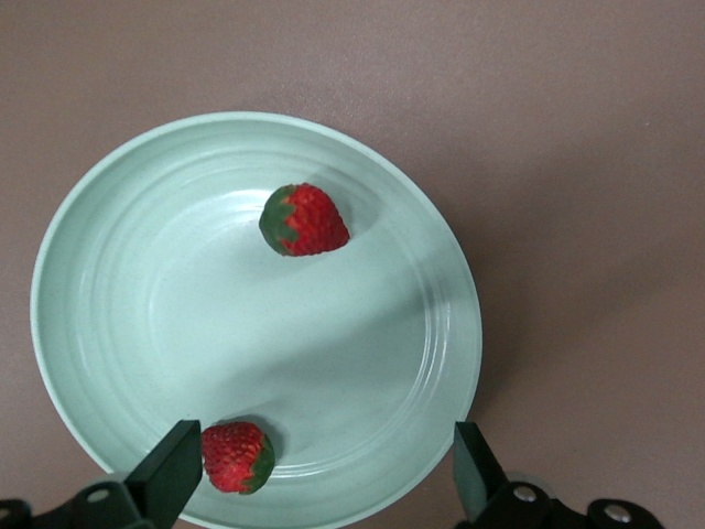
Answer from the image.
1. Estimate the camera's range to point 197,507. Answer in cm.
Approx. 21.2 centimetres
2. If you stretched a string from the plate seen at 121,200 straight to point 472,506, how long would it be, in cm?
Approx. 17.9 centimetres
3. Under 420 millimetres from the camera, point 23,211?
Yes
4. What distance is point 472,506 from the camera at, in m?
Approx. 0.124 metres
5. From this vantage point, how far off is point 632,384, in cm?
Approx. 20.9 centimetres
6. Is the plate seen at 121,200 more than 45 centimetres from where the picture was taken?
No
